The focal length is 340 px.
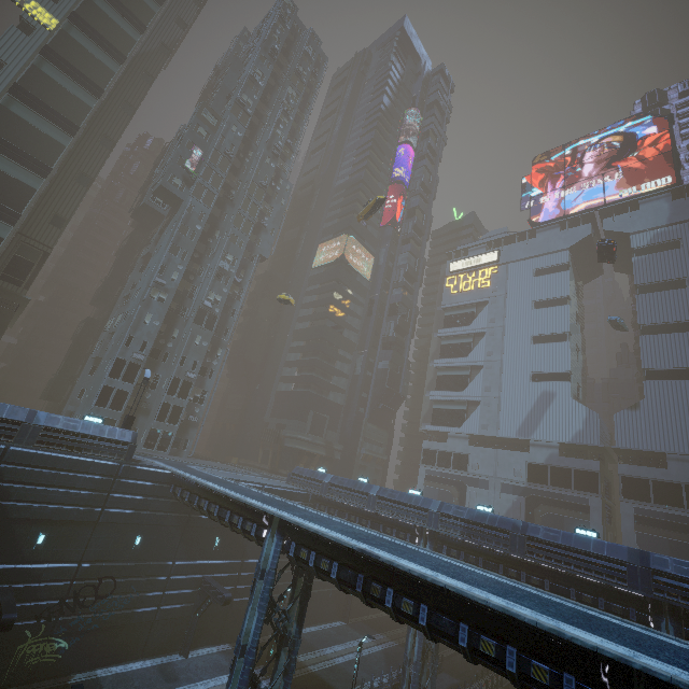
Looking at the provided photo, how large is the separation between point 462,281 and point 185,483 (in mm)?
57422

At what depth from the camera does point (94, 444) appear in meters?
22.9

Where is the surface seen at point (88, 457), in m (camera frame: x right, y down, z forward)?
(-16.65, 7.33, 22.44)

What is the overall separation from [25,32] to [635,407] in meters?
80.7

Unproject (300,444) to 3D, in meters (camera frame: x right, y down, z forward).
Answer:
(-6.58, 15.02, 51.97)

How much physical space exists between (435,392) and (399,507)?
3348 cm

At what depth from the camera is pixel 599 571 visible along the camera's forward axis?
1930 cm

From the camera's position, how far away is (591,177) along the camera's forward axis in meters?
56.5

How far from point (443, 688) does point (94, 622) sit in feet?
88.7

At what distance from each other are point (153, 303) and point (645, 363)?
194 ft

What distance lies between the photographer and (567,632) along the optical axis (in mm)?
8453

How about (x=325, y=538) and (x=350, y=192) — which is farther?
(x=350, y=192)

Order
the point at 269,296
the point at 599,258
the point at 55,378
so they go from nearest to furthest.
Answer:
the point at 599,258 < the point at 55,378 < the point at 269,296

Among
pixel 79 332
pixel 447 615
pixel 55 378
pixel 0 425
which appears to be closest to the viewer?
pixel 447 615

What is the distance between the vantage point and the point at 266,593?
15633 millimetres

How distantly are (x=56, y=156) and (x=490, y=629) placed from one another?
168 ft

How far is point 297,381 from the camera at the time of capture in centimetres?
5872

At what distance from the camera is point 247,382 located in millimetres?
61500

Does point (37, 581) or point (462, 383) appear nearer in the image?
point (37, 581)

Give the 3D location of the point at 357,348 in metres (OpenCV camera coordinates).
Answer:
(2.56, 0.72, 65.50)

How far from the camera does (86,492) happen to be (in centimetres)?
2189

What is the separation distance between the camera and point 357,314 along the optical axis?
66.4m
